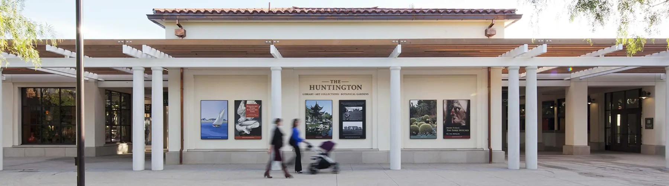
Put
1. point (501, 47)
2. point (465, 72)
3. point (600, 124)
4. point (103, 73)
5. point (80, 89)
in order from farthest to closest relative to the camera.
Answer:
point (600, 124)
point (103, 73)
point (465, 72)
point (501, 47)
point (80, 89)

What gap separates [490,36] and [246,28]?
21.2 feet

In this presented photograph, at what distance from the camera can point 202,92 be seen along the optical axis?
14.5 metres

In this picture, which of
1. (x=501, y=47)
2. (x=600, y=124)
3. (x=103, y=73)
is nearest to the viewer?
(x=501, y=47)

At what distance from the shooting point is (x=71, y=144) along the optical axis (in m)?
18.4

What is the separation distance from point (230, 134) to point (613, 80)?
12.6 meters

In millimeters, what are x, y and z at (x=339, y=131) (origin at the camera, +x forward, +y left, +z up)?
(14586, -122, -1018)

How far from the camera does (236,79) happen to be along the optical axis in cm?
1455

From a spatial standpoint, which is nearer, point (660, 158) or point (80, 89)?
point (80, 89)

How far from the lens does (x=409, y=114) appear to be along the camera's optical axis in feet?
47.9

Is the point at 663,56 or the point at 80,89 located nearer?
the point at 80,89

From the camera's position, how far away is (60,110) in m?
18.5

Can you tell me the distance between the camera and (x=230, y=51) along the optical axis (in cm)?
1269

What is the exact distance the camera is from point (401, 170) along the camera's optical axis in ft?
41.5

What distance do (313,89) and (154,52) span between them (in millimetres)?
4196

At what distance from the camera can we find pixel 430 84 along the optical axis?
48.2 feet

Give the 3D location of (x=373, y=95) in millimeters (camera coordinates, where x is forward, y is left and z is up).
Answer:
(14461, -1009, -53)

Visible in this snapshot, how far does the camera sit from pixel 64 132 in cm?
1853

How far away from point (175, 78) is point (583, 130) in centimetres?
1312

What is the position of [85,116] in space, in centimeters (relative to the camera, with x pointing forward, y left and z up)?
(1816, 812, -76)

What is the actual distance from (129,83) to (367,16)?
8.52 metres

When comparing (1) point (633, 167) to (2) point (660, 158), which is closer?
(1) point (633, 167)

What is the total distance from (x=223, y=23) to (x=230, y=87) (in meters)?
1.77
